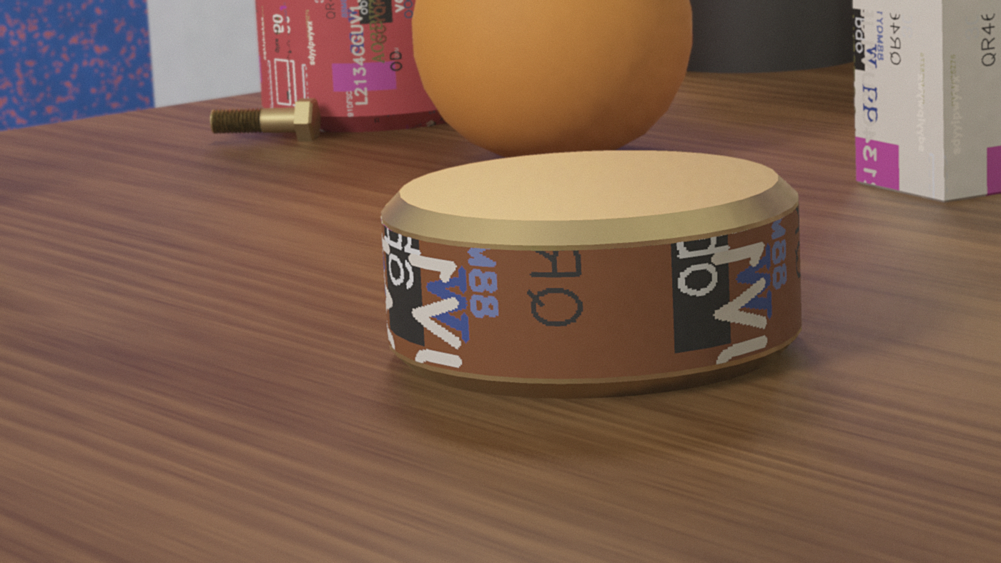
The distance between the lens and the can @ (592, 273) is 50.6 cm.
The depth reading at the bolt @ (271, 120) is 83.4 cm.
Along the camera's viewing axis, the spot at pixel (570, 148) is 75.4 cm out.
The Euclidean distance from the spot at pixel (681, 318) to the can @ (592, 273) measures 2.0 cm.
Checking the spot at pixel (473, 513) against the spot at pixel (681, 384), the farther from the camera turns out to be the spot at pixel (681, 384).
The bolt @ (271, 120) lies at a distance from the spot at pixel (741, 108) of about 15.0 cm.
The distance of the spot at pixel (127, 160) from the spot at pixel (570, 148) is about 14.6 cm.
